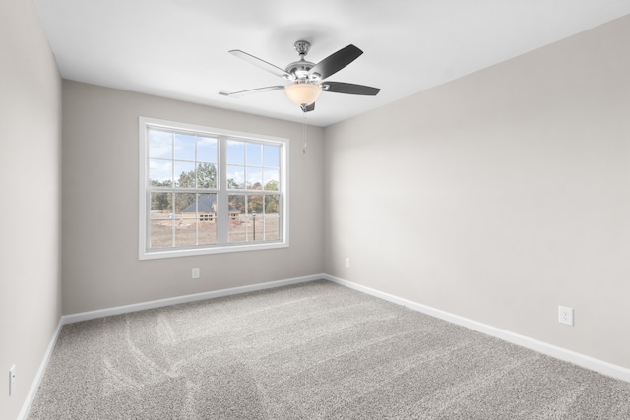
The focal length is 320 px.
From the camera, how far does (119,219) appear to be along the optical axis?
3514mm

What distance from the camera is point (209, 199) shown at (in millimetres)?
4203

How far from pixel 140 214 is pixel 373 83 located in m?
2.97

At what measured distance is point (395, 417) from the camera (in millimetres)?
1815

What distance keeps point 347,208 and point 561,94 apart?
278 cm

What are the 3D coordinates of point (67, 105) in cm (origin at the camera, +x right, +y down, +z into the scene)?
(-251, -106, 321)

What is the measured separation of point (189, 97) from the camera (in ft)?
12.3

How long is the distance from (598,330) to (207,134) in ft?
14.3

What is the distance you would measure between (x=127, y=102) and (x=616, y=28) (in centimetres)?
439

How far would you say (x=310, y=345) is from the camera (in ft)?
9.04

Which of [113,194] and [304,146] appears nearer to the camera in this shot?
[113,194]

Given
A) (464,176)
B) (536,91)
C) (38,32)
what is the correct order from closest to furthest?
(38,32), (536,91), (464,176)

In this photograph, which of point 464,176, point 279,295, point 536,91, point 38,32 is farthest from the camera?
point 279,295

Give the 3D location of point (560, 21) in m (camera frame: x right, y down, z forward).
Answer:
(1.72, -1.32, 2.22)

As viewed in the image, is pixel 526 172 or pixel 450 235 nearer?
pixel 526 172

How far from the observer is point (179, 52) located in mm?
2670

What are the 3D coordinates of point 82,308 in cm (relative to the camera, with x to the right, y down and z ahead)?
(-243, 103, 332)

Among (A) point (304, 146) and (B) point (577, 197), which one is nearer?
(B) point (577, 197)

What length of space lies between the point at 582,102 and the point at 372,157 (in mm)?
2262

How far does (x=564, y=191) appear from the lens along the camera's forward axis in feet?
8.11

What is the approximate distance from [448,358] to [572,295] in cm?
106

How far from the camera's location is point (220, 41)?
98.4 inches

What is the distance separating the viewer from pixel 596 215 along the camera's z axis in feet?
7.58
